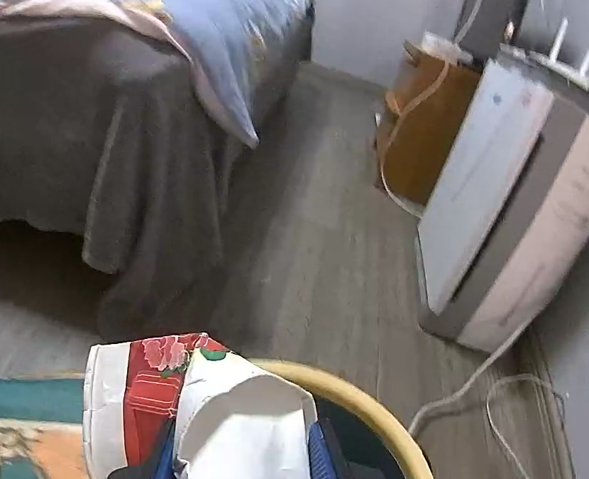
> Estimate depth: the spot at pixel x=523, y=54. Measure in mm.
743 mm, roughly.
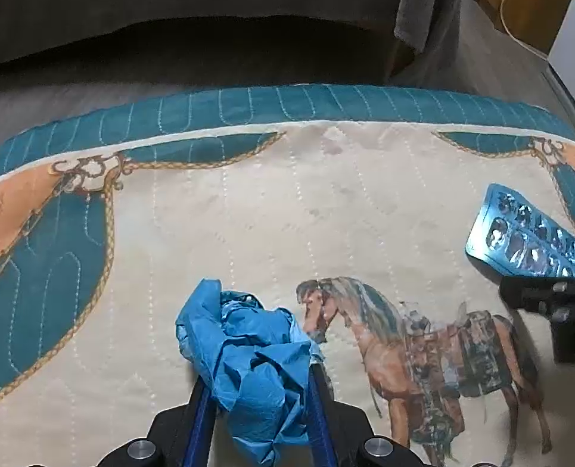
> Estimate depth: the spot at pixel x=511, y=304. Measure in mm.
162 mm, roughly.
